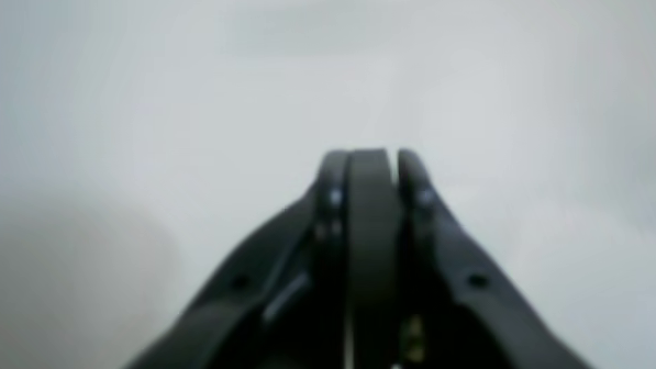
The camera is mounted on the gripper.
farther from lens, point <576, 97> or point <266, 319> - Point <576, 97>
point <92, 142> depth value - 6.7 inches
direct distance point <92, 142>–point <298, 43> - 2.5 inches
point <529, 245> distance from viewpoint - 6.6 inches
camera-to-point <326, 98> distance - 6.8 inches
